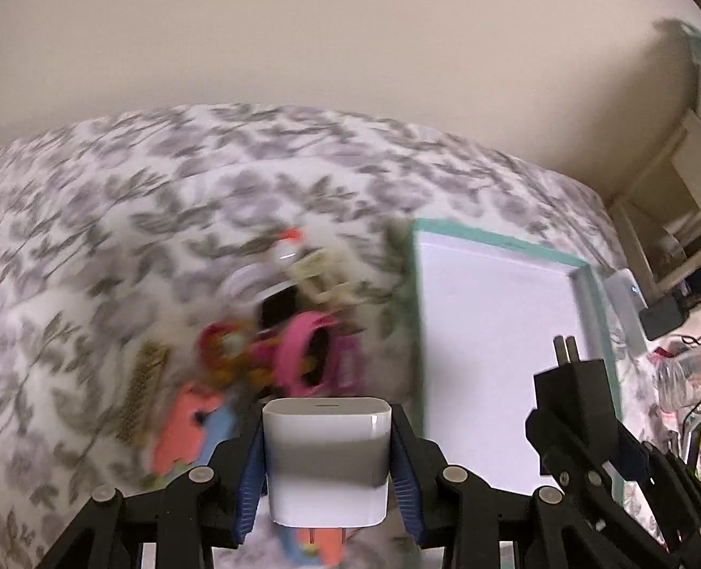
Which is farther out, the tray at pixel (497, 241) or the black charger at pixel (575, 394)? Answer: The tray is further away.
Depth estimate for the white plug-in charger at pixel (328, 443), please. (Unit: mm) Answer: Somewhere near 92 mm.
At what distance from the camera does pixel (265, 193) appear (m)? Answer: Roughly 0.308 m.
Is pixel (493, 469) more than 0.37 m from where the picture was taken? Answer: nope
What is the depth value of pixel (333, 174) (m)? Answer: Estimated at 0.336 m.
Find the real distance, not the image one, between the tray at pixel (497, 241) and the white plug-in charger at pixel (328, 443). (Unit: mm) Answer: About 275 mm, straight-line.
